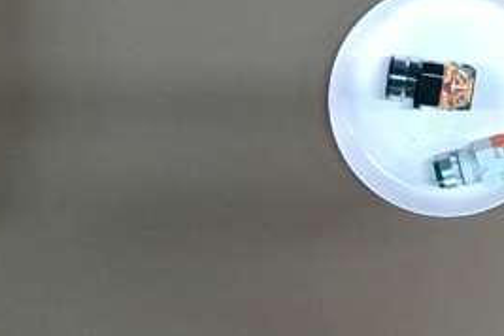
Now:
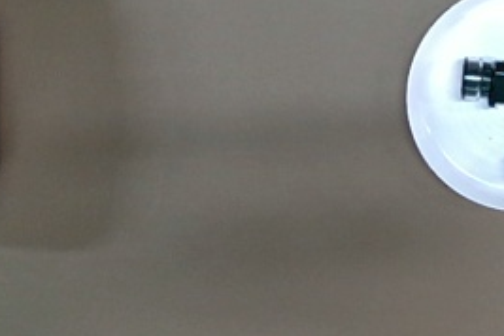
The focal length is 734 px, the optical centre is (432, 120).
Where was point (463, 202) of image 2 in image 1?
[382, 204]
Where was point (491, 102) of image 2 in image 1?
[416, 103]
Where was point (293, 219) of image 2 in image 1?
[203, 213]
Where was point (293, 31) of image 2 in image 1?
[212, 15]
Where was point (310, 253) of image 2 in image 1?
[220, 249]
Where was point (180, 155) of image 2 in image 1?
[84, 140]
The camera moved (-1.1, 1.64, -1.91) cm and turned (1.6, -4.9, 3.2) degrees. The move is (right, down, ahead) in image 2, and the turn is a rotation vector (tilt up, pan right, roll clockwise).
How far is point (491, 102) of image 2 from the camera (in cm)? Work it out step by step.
In image 1: (416, 103)
Lens distortion: small
With the camera's turn undone = (416, 103) rotated by (-1.6, 4.9, -3.2) degrees = (478, 123)
Disparity in y = 123 − 102 = 21 px
Pixels from centre = 123 − 120 = 3 px
Depth = (focal length × move down − pixels from centre × move ahead) / disparity = (734 × 1.64 − 3 × (-1.91)) / 21 = (1203.76 − (-5.73)) / 21 = 1209.49 / 21 = 57.6 cm
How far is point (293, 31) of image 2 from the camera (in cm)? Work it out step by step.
In image 1: (212, 15)
Lens distortion: small
With the camera's turn undone = (212, 15) rotated by (-1.6, 4.9, -3.2) degrees = (275, 48)
Disparity in x = 275 − 293 = -18 px
Pixels from centre = 275 − 432 = -157 px
Depth = (focal length × move right − pixels from centre × move ahead) / disparity = (734 × (-1.1) − (-157) × (-1.91)) / (-18) = (-807.4 − 299.87) / (-18) = -1107.27 / (-18) = 61.5 cm
